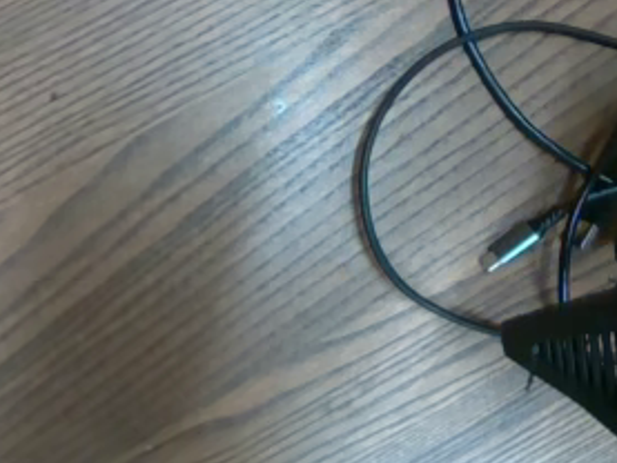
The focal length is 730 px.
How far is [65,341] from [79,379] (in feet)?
0.059

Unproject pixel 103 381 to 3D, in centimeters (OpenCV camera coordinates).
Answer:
(-9.1, 6.7, 32.5)

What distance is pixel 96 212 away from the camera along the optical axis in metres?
0.321

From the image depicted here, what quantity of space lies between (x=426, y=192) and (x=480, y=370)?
3.50 inches

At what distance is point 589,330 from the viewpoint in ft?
0.774

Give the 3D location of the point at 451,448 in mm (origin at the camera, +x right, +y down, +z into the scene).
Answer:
(69, 104, 341)

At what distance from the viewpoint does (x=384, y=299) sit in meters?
0.334

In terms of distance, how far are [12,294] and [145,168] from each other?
0.262ft

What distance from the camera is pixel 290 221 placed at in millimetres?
329

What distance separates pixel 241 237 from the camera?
0.327m

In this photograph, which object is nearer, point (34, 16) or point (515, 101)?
point (34, 16)

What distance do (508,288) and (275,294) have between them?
0.111 m

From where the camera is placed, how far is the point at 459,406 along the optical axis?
0.340m

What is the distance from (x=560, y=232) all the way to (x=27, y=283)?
0.244 metres

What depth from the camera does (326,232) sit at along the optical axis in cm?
33.0

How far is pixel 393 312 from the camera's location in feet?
1.100

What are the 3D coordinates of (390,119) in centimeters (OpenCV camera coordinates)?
(3.8, -5.1, 33.0)

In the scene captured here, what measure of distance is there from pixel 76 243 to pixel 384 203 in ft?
0.451

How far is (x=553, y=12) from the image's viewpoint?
0.335 meters
